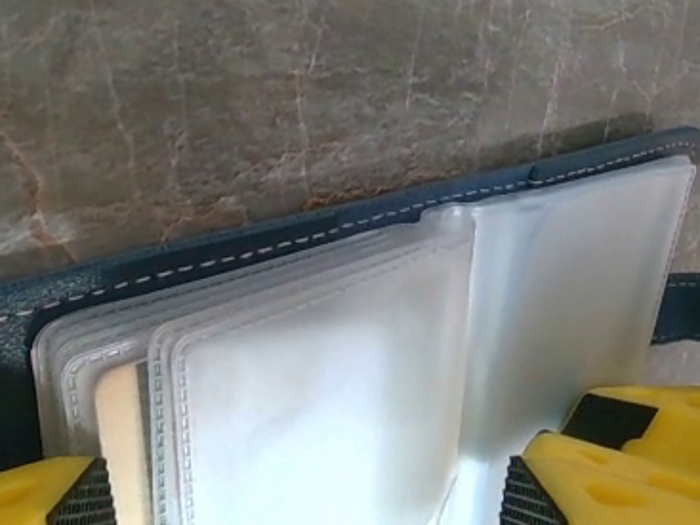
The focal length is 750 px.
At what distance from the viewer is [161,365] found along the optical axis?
9.1 cm

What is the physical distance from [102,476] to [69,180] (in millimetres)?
35

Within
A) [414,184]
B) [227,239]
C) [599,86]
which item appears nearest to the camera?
[227,239]

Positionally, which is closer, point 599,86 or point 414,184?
point 414,184

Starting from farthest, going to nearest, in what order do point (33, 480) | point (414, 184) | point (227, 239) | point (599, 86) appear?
point (599, 86) > point (414, 184) > point (227, 239) > point (33, 480)

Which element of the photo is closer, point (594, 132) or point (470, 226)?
point (470, 226)

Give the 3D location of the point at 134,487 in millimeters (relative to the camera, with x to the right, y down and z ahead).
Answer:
(-28, 29, 96)

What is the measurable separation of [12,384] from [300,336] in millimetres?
38

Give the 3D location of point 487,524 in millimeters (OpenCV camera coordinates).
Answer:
(30, 57, 170)

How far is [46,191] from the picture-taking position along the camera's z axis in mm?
85

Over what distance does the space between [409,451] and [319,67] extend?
0.220 ft

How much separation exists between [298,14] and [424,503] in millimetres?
90

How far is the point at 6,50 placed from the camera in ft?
0.249

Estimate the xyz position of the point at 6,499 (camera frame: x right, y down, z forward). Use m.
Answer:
(-0.036, 0.025, 0.077)

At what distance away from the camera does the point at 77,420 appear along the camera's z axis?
0.088 metres

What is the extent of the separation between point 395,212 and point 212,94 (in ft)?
0.126

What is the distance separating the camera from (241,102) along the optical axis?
0.319 feet

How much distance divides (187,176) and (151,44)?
0.059 ft

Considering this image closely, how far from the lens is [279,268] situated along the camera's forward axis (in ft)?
0.347

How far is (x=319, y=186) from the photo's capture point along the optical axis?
0.366 feet

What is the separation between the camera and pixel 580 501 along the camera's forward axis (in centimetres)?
8.0

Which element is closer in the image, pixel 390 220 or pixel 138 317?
pixel 138 317

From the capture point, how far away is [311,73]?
0.103 metres
